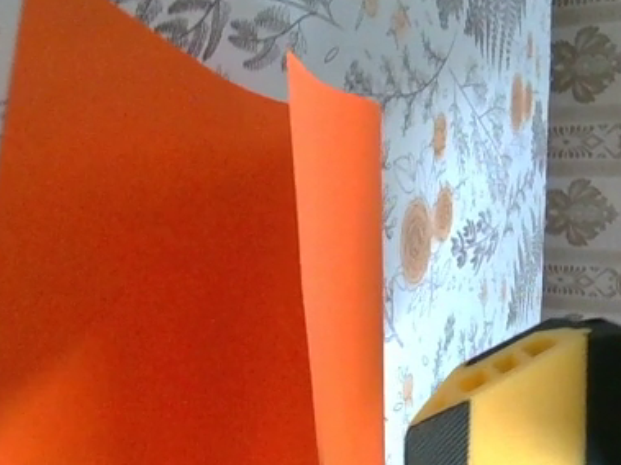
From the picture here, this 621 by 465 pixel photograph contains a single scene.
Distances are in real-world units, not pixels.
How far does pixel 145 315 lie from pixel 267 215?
0.05 m

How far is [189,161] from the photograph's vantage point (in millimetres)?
142

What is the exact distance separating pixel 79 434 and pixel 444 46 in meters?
0.25

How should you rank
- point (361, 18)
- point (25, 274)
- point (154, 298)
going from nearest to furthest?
point (25, 274) < point (154, 298) < point (361, 18)

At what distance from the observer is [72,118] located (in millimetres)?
117

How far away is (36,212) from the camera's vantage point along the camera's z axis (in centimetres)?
11.1

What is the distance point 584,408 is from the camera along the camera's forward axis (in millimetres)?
187

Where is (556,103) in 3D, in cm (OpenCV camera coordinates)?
(23.4, -12.1, 61.8)

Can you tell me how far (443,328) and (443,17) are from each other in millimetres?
151

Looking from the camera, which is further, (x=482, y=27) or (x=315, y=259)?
(x=482, y=27)

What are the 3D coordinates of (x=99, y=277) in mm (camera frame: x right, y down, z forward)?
(-41, 9, 122)

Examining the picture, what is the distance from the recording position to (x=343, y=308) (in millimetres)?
212

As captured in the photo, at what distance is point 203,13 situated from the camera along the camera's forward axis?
0.15 m

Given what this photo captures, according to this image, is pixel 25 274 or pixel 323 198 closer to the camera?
pixel 25 274

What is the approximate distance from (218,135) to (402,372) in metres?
0.17

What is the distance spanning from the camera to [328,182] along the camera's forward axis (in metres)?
0.20

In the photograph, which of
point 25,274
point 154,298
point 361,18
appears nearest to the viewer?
point 25,274

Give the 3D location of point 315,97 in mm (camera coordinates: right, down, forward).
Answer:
(1, -40, 196)

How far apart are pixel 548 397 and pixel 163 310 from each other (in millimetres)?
117

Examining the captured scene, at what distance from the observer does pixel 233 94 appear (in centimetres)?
15.8

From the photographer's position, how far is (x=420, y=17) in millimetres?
274

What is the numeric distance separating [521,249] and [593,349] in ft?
1.07

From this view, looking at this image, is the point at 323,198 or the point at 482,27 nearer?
the point at 323,198
